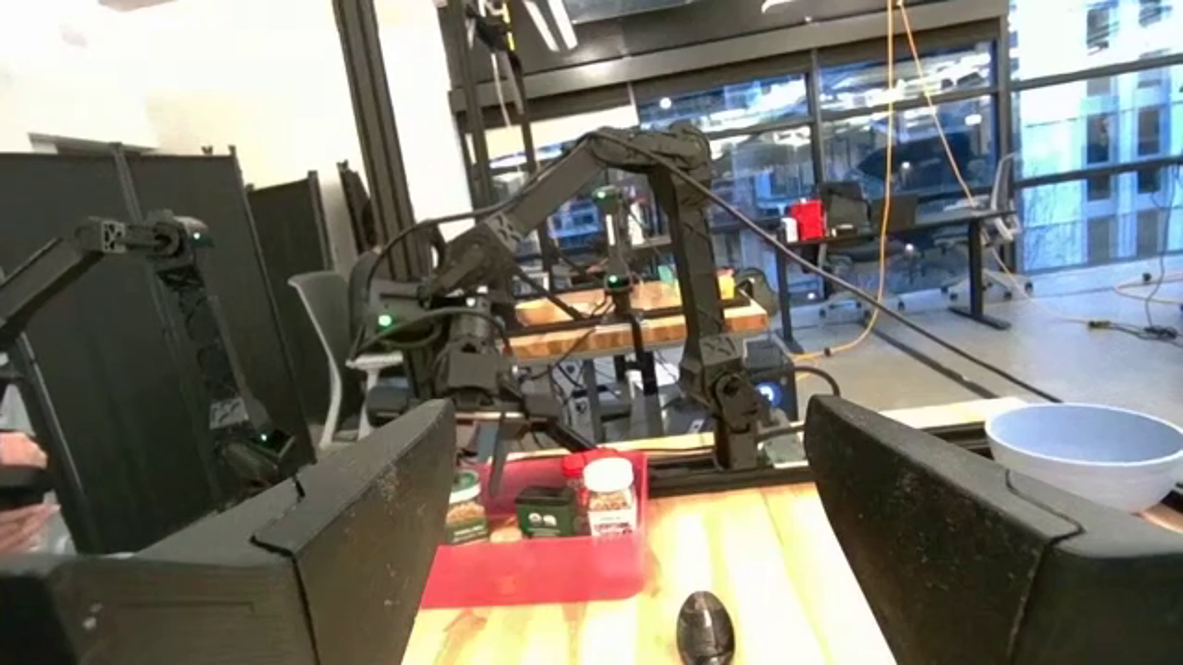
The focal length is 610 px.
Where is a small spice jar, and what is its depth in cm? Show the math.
Position in the image: (610, 471)
Edges: (607, 458), (614, 533)
Span in the image = √((614 − 607)² + (533 − 458)²) = 75 px
Actual span ≈ 6.8 cm
Depth = focal length × actual span / span in the image = 610 × 6.8 / 75 = 55.3 cm
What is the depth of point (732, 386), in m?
0.69
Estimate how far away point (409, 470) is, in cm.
8.3
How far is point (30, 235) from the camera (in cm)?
227.5
